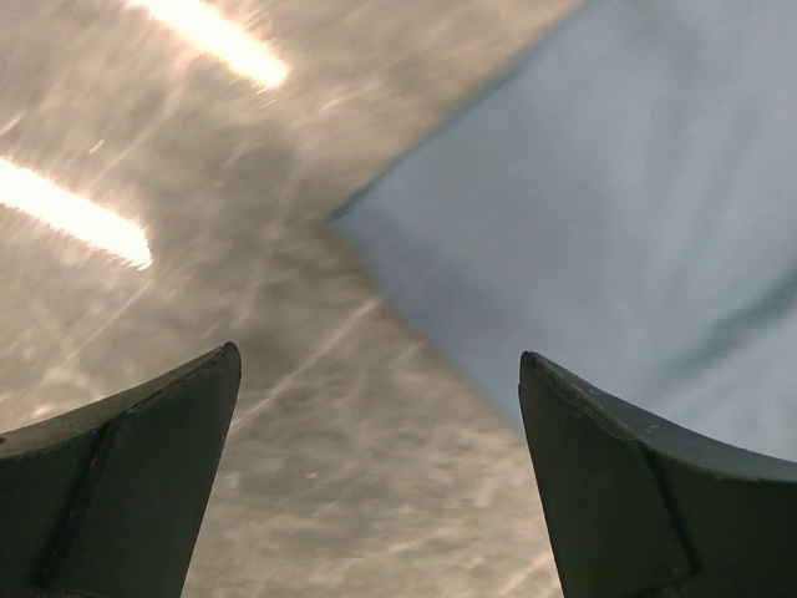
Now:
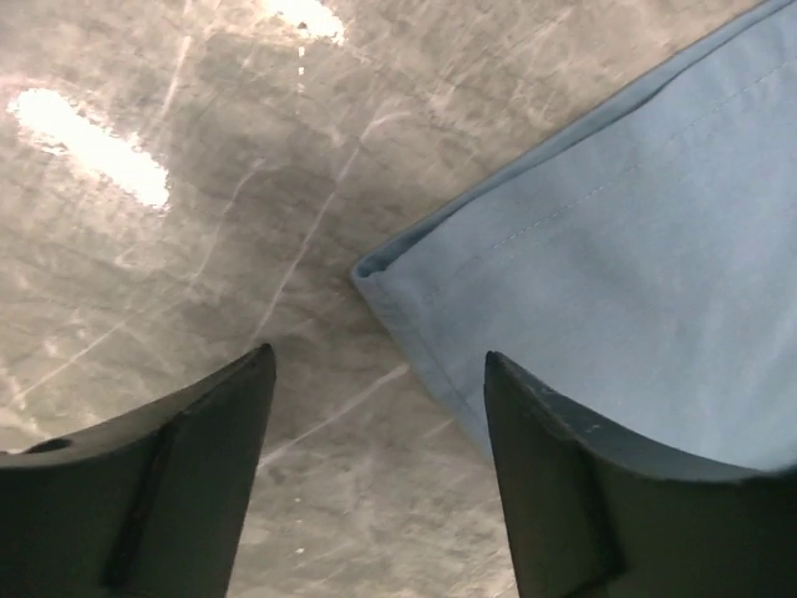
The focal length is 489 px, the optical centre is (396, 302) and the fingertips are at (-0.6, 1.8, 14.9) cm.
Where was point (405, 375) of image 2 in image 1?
[378, 307]
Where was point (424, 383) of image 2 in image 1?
[396, 311]
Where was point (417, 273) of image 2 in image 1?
[376, 218]
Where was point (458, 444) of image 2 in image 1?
[432, 364]
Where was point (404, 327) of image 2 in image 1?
[372, 264]
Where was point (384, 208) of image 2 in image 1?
[341, 171]
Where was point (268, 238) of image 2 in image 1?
[254, 203]
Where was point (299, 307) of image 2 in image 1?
[286, 257]
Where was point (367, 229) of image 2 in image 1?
[332, 188]
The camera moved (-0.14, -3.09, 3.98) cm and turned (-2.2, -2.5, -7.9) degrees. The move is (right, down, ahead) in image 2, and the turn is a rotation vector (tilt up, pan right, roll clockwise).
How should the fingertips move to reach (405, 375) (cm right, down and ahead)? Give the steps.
Same point in image 1: (378, 307)
Lens distortion: small
Without the rotation = (378, 307) rotated by (2.2, 2.5, 7.9) degrees = (400, 287)
Parallax in y = 287 - 375 = -88 px
Pixels from centre = 287 - 302 = -15 px
Depth = (focal length * move down - pixels from centre * move ahead) / parallax = (489 * (-3.09) - (-15) * 3.98) / (-88) = (-1511.01 - (-59.7)) / (-88) = -1451.31 / (-88) = 16.5 cm
Right of the camera = (x - centre x) * depth / focal length = (405 - 396) * 16.5 / 489 = 0.3 cm
Down from the camera = (y - centre y) * depth / focal length = (375 - 302) * 16.5 / 489 = 2.5 cm
Offset = (right, down, depth) - fingertips = (0.3, 2.5, 16.5) - (-0.6, 1.8, 14.9) = (0.9, 0.7, 1.6) cm
Between the fingers? maybe
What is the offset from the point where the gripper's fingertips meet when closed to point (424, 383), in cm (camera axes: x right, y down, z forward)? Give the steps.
Same point in image 1: (396, 311)
Lens distortion: small
Without the rotation = (396, 311) rotated by (2.2, 2.5, 7.9) degrees = (417, 294)
Parallax in y = 294 - 383 = -89 px
Pixels from centre = 294 - 302 = -8 px
Depth = (focal length * move down - pixels from centre * move ahead) / parallax = (489 * (-3.09) - (-8) * 3.98) / (-89) = (-1511.01 - (-31.84)) / (-89) = -1479.17 / (-89) = 16.6 cm
Right of the camera = (x - centre x) * depth / focal length = (424 - 396) * 16.6 / 489 = 1.0 cm
Down from the camera = (y - centre y) * depth / focal length = (383 - 302) * 16.6 / 489 = 2.7 cm
Offset = (right, down, depth) - fingertips = (1.0, 2.7, 16.6) - (-0.6, 1.8, 14.9) = (1.6, 0.9, 1.7) cm
Between the fingers? no
